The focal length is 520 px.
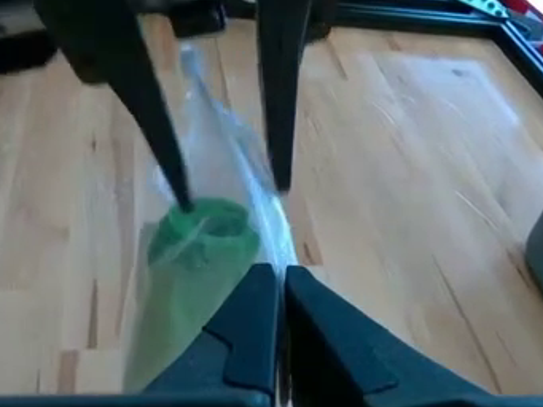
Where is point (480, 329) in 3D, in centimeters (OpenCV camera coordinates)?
(13.9, 8.5, 35.7)

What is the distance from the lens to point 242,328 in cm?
7.6

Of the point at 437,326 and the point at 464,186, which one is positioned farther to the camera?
the point at 464,186

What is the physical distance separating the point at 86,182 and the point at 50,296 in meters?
0.099

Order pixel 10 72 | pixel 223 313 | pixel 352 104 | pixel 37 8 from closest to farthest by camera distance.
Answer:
pixel 223 313 < pixel 37 8 < pixel 10 72 < pixel 352 104

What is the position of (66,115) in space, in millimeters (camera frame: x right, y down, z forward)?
(-170, -73, 412)

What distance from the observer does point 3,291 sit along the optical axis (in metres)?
0.299

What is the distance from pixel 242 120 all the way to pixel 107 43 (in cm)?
29.9

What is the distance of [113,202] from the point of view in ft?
1.187

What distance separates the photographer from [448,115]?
52.7cm

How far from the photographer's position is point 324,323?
78 mm

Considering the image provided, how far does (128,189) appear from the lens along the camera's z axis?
1.223 feet

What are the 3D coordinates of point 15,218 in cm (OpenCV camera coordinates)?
(-17.3, 1.0, 33.5)

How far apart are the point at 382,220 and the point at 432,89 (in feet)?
0.701

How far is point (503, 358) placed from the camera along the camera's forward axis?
0.346 meters

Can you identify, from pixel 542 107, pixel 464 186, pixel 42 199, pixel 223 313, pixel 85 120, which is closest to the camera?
pixel 223 313

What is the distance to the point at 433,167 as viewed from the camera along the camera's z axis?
466mm

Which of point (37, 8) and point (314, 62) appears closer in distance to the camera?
point (37, 8)

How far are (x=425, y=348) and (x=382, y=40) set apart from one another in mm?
391

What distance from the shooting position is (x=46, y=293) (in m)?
0.304

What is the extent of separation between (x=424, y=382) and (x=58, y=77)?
1.489 ft

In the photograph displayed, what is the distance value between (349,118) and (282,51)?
0.341 metres
